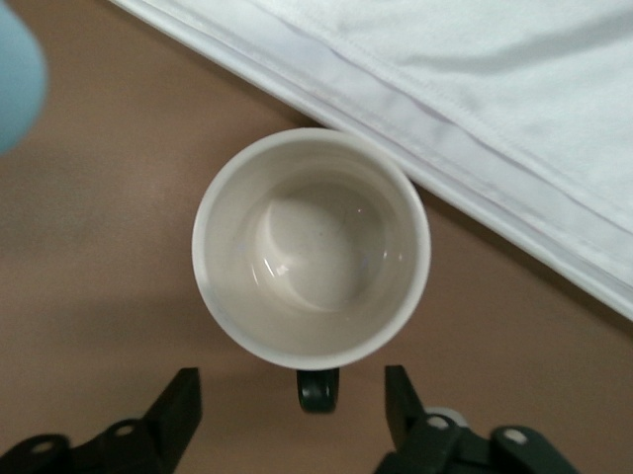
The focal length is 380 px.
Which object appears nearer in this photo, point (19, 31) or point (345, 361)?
point (345, 361)

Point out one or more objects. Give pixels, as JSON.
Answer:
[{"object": "blue cup", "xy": [15, 80]}, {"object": "mug", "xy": [312, 248]}]

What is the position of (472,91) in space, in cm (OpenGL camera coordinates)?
(8.6, 8.3, -21.4)

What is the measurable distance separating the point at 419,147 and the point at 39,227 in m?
0.240

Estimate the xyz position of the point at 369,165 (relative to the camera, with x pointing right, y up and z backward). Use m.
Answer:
(0.023, 0.034, -0.178)

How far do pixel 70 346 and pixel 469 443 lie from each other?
9.57 inches

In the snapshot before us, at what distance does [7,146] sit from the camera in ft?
0.775

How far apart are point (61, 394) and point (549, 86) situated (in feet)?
1.146

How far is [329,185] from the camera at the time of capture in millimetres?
212

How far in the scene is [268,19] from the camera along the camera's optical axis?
0.715 feet

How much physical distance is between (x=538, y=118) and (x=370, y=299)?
139 millimetres

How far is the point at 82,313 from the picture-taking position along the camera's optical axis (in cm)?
24.2

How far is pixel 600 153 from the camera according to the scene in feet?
0.690

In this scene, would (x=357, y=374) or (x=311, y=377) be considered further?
(x=357, y=374)

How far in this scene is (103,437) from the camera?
0.346 ft

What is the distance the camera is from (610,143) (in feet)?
0.689

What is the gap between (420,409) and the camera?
4.67 inches

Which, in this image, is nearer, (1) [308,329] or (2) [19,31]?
(1) [308,329]
